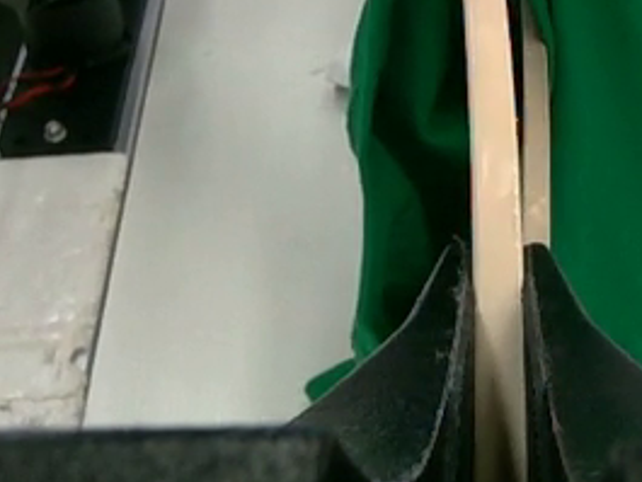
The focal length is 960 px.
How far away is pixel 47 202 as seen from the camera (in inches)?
24.55

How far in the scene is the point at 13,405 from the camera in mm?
545

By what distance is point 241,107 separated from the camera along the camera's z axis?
0.66 metres

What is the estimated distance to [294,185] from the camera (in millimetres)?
621

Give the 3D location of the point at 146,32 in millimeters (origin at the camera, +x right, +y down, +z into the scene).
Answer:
(-124, -151, 712)

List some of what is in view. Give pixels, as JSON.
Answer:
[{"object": "t-shirt", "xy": [628, 105]}]

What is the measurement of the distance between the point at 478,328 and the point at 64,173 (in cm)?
55.3

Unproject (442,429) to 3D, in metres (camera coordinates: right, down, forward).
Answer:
(0.010, 0.015, 0.080)

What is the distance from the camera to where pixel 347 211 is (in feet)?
1.99

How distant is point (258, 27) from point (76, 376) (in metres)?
0.29

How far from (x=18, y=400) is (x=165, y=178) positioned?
0.527 feet

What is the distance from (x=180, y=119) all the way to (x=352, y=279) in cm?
17.6

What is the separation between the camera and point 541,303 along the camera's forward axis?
11.2 cm

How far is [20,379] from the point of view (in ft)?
1.82

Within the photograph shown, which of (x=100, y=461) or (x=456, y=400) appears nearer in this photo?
(x=100, y=461)

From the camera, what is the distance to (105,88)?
2.205 feet

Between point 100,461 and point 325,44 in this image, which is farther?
point 325,44

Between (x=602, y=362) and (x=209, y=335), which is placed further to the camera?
(x=209, y=335)
